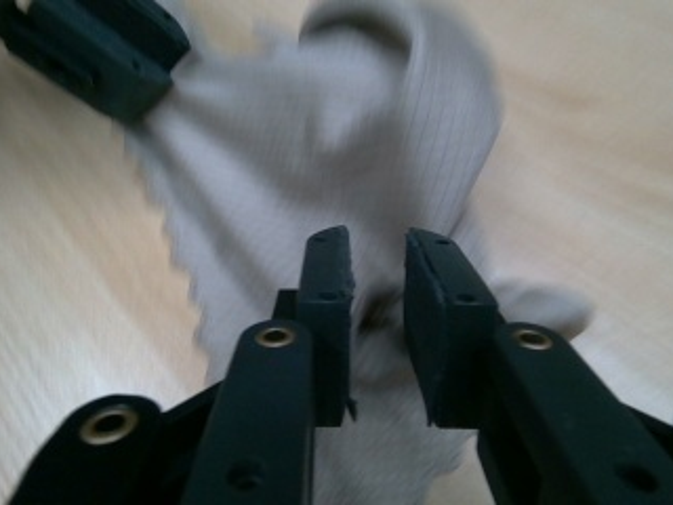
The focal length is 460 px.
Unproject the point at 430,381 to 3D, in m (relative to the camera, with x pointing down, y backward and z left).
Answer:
(0.022, -0.078, -0.016)

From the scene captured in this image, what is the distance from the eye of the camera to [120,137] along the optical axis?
0.570ft

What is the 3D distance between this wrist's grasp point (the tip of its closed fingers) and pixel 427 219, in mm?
31

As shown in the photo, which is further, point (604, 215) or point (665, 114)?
point (665, 114)

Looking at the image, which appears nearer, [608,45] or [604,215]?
[604,215]

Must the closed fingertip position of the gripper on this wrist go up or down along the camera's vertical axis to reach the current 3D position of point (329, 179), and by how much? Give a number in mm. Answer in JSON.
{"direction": "up", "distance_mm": 29}

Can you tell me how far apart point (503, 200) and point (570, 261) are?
0.029 metres

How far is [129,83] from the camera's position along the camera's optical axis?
14.6 cm

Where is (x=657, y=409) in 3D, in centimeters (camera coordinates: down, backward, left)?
(4.1, -11.9, -8.4)

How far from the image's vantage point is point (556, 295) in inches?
5.32

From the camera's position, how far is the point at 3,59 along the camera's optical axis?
200mm

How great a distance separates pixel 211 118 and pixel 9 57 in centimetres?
11.9

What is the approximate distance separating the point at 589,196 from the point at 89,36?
166 millimetres

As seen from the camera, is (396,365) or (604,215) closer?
(396,365)

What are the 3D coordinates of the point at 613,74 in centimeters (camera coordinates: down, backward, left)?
(-7.1, -18.2, -11.1)

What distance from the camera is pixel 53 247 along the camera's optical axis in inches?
5.95

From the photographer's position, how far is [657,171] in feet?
0.515

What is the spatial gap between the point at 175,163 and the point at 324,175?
0.187 feet

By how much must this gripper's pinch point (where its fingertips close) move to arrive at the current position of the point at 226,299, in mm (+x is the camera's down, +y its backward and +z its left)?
(7, -18, 41)

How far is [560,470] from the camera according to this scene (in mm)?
48

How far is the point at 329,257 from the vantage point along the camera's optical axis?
0.087 meters

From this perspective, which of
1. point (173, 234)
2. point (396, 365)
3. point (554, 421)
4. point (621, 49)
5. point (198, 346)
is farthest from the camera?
point (621, 49)

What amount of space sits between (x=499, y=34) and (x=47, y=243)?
0.195 meters

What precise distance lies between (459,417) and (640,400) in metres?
0.077

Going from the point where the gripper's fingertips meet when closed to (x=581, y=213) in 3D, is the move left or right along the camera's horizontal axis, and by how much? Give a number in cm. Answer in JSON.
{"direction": "right", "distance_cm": 7.1}

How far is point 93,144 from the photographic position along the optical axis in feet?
0.567

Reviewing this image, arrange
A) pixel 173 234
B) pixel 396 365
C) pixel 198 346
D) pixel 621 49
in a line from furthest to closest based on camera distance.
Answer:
pixel 621 49 → pixel 173 234 → pixel 198 346 → pixel 396 365
